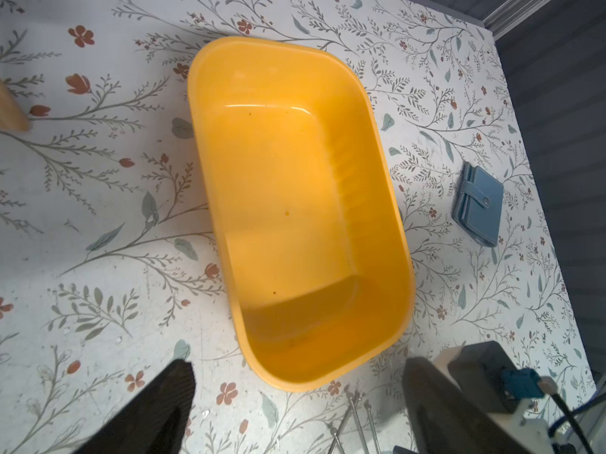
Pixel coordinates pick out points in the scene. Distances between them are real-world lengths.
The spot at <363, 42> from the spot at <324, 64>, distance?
They're about 175 mm apart.

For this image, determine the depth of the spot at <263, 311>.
About 226 mm.

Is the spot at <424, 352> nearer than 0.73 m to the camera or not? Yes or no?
Yes.

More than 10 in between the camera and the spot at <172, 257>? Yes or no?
No.

